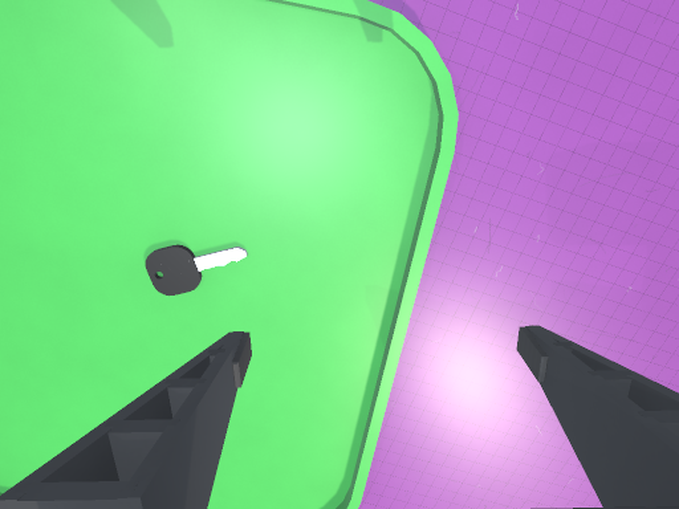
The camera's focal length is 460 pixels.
Prompt: Please verify whether the lens is less than 300 millimetres from the tray at (208, 170). Return a boolean.
Response: true

Prompt: closest to cam between the point at (305, 325) and the point at (521, 477)?
Response: Going with the point at (305, 325).

Prompt: What depth does the camera see the point at (16, 313) at in millimetres? A rough figure will do.
Response: Its depth is about 226 millimetres.

Prompt: What's the z-distance of the key at (185, 267) from the camera in millimetres? A rough figure will do.
Response: It's 213 millimetres away.

Prompt: Compare the point at (629, 224) with the point at (574, 33): which one is closer to the camera?
Response: The point at (574, 33).

